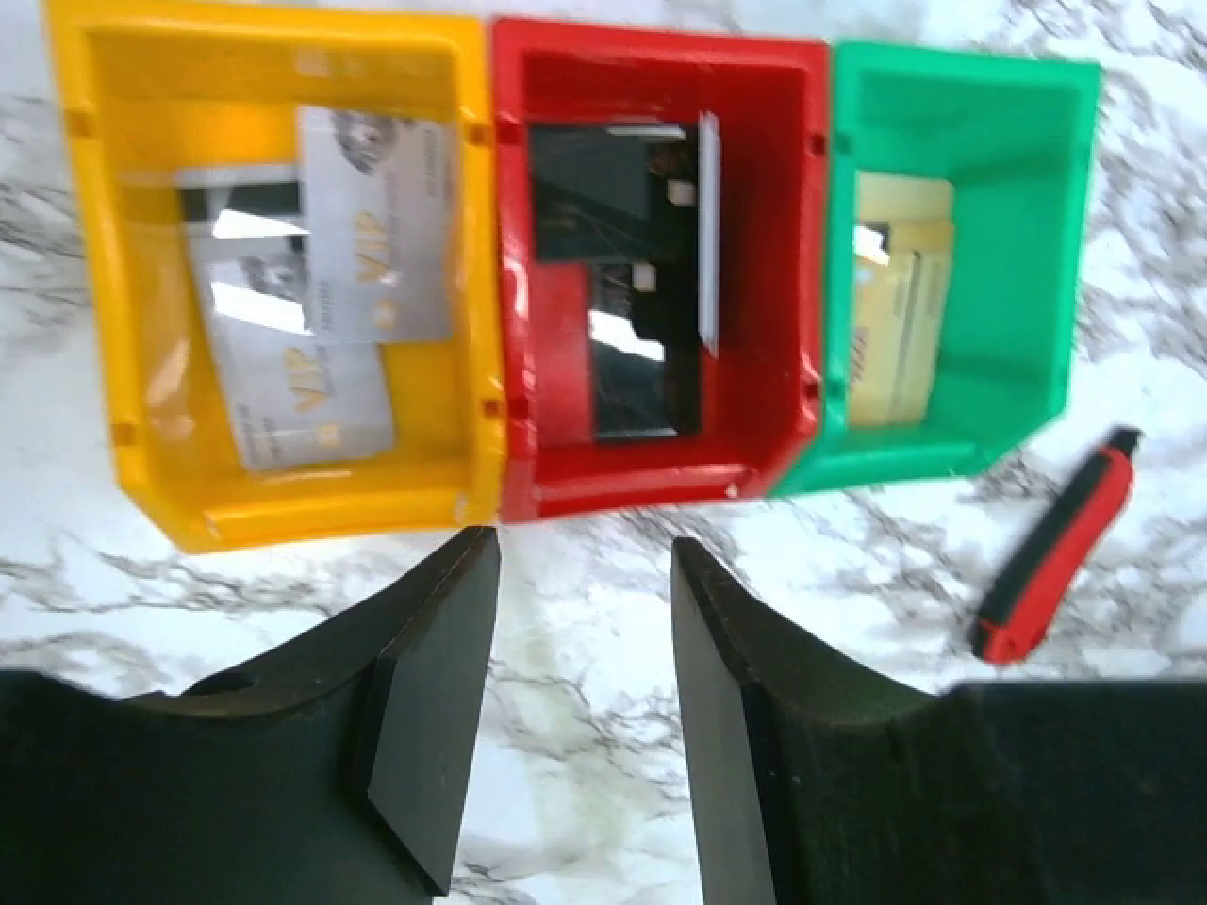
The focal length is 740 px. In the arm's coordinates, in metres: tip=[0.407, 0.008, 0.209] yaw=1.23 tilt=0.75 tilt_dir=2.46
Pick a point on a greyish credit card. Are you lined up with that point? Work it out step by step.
Greyish credit card: at (374, 170)
Going straight down, the gripper lands at: (491, 459)
Offset right in the picture ~ -0.034 m
Offset up in the picture ~ 0.105 m
Picture right, in the arm's axes = (cos(yaw), sin(yaw)) = (cos(1.23), sin(1.23)) = (0.334, 0.942)
Picture up, in the arm's axes = (-sin(yaw), cos(yaw)) = (-0.942, 0.334)
Move = offset right * picture right + offset up * picture up = -0.034 * (0.334, 0.942) + 0.105 * (-0.942, 0.334) = (-0.110, 0.003) m
Target = tip + move = (0.407, 0.008) + (-0.110, 0.003) = (0.297, 0.011) m
Length of the move = sqrt((-0.110)**2 + 0.003**2) = 0.110 m
Lined up (within 0.02 m)? 0.110 >= 0.02, so no
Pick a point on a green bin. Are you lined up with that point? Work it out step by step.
Green bin: at (1000, 127)
Going straight down, the gripper lands at: (491, 459)
Offset right in the picture ~ 0.230 m
Offset up in the picture ~ 0.132 m
Picture right, in the arm's axes = (cos(yaw), sin(yaw)) = (cos(1.23), sin(1.23)) = (0.334, 0.942)
Picture up, in the arm's axes = (-sin(yaw), cos(yaw)) = (-0.942, 0.334)
Move = offset right * picture right + offset up * picture up = 0.230 * (0.334, 0.942) + 0.132 * (-0.942, 0.334) = (-0.048, 0.261) m
Target = tip + move = (0.407, 0.008) + (-0.048, 0.261) = (0.359, 0.269) m
Length of the move = sqrt((-0.048)**2 + 0.261**2) = 0.265 m
Lined up (within 0.02 m)? 0.265 >= 0.02, so no
